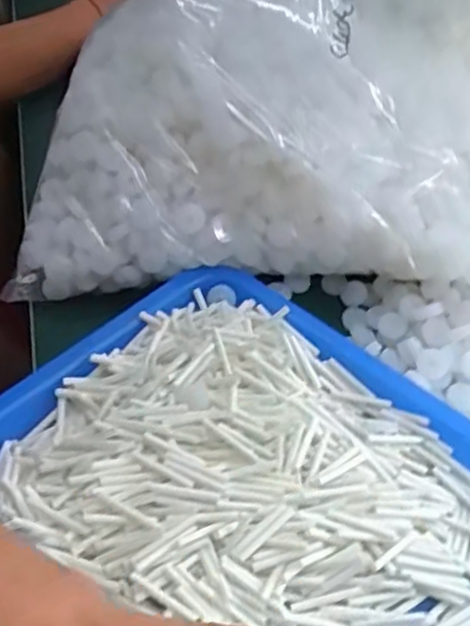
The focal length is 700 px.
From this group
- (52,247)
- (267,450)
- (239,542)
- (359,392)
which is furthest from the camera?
(52,247)

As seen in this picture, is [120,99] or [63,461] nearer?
[63,461]

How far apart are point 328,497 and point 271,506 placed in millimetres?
35

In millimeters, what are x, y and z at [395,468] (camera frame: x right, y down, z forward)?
(99, 96, 424)

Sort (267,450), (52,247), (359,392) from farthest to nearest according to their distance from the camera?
1. (52,247)
2. (359,392)
3. (267,450)

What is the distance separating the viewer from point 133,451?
1.343 ft

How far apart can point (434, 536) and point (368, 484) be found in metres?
0.050

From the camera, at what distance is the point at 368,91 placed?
0.520 meters

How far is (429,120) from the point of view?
547mm

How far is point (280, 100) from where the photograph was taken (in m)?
0.497

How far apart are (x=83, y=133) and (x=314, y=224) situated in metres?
0.179

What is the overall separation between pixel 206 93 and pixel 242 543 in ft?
1.010

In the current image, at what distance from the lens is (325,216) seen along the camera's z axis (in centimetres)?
49.5

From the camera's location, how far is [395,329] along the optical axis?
51.2cm

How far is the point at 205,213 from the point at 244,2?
174 millimetres

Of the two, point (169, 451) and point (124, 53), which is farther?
point (124, 53)

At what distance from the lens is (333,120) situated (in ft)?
1.639

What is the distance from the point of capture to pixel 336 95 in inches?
20.20

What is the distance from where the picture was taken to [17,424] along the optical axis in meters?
0.437

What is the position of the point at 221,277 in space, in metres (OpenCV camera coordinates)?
(-0.010, -0.026, 0.522)

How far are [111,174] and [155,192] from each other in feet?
0.114

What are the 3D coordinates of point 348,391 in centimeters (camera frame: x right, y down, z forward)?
(7.7, 5.3, 46.7)

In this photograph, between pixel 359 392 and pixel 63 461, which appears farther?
pixel 359 392
